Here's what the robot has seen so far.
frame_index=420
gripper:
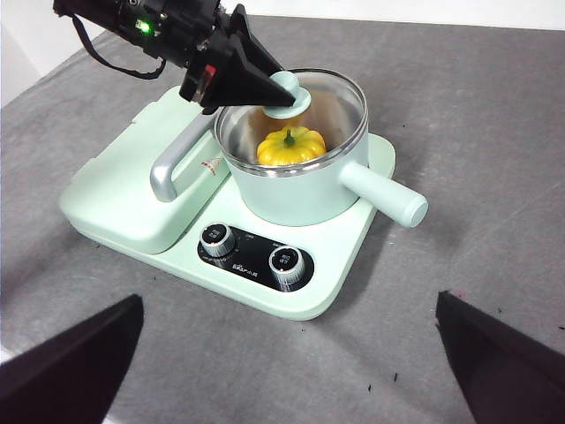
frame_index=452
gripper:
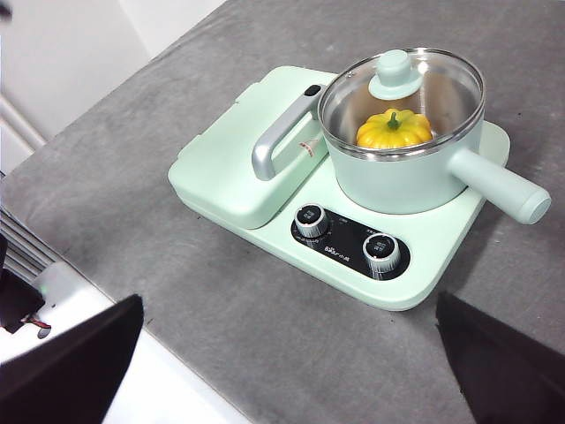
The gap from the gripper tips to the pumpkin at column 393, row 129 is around 34 cm.
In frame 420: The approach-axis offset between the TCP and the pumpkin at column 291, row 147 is 33 cm.
